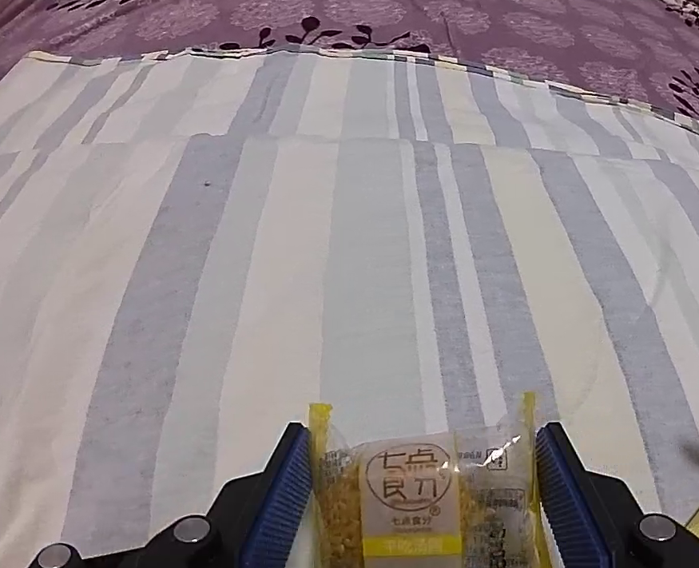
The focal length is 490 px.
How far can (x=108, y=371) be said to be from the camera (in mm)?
157

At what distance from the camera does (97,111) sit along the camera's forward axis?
0.351 m

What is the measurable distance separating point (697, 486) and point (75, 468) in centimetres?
20.8

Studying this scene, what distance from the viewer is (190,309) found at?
0.177m

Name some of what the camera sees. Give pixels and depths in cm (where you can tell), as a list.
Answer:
- purple floral bedcover (393, 2): 54.4 cm
- small clear-and-yellow wrapped snack cake (426, 519)

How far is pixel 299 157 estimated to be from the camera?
24.7 centimetres

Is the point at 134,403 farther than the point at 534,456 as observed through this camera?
Yes

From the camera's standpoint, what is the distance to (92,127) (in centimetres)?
33.1

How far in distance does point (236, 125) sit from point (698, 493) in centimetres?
34.1

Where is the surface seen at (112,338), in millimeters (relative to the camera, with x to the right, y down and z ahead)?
(-89, 19, 167)

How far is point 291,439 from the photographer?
112 mm

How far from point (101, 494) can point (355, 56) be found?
1.381 feet

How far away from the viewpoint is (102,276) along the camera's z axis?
18.8cm

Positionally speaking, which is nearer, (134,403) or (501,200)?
(134,403)

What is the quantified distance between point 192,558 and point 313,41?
0.498 metres

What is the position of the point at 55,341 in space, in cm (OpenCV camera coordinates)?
(-11.4, 2.0, 16.5)

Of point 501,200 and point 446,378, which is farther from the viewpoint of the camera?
point 501,200

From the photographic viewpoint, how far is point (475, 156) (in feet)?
0.846
